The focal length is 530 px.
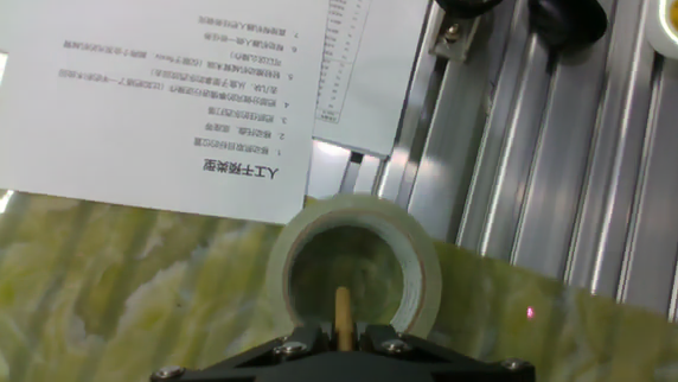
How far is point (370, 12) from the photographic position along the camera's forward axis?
0.398m

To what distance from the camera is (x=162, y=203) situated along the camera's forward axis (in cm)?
36.7

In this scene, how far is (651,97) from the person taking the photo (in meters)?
0.397

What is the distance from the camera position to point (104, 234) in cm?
36.3

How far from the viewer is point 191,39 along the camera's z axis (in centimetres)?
38.8

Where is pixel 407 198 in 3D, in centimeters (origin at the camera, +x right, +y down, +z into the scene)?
(4.8, 0.5, 37.5)

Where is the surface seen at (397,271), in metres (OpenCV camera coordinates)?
(0.040, 0.055, 0.365)

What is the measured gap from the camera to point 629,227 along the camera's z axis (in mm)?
378

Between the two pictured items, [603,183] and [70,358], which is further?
[603,183]

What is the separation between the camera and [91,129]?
0.374 meters

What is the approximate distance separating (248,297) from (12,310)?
150mm

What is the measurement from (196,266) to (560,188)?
0.853 feet

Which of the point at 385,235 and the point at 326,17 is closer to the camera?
the point at 385,235

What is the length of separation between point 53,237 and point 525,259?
1.045 feet

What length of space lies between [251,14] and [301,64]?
0.172ft

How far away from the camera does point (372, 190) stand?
14.78 inches

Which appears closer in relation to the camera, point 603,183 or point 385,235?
point 385,235
